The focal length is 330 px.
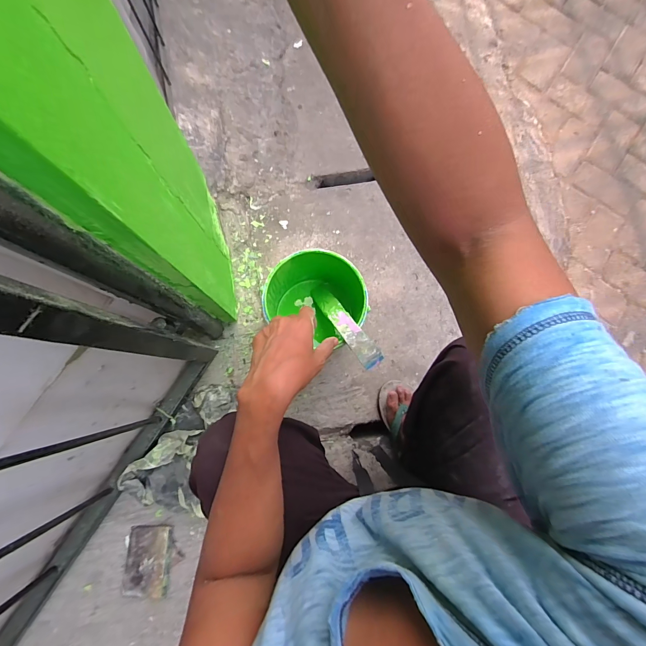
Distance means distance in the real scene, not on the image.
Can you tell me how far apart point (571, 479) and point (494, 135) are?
7.03 inches

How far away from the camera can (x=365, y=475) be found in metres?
0.515

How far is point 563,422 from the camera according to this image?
0.156m

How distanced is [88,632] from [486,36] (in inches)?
71.66

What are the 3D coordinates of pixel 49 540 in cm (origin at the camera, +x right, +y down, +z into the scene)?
(-47.2, 37.6, 56.1)

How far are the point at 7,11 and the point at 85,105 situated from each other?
0.071 m

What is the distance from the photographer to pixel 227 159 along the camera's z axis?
0.757m

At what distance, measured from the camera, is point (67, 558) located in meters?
0.578

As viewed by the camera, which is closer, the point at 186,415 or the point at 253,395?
the point at 253,395

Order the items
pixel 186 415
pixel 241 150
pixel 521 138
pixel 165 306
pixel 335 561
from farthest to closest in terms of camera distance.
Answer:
pixel 521 138
pixel 241 150
pixel 186 415
pixel 165 306
pixel 335 561

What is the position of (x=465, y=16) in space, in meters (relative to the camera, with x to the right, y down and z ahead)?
(0.441, -0.945, 1.003)

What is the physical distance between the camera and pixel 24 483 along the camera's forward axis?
1.452 ft

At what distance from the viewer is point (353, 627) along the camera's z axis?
21.6 cm

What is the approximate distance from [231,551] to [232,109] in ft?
2.889

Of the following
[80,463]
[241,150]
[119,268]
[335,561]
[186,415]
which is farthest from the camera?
[241,150]

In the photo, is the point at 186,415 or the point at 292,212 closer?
the point at 186,415

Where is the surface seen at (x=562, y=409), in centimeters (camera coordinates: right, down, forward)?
(11.6, 4.2, 15.7)

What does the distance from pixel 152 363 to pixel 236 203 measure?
0.419 m

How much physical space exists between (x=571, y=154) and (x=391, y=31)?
1.201 metres

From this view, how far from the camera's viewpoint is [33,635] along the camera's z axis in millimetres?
640

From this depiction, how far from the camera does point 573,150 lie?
100.5 cm

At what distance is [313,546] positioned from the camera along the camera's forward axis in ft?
0.905
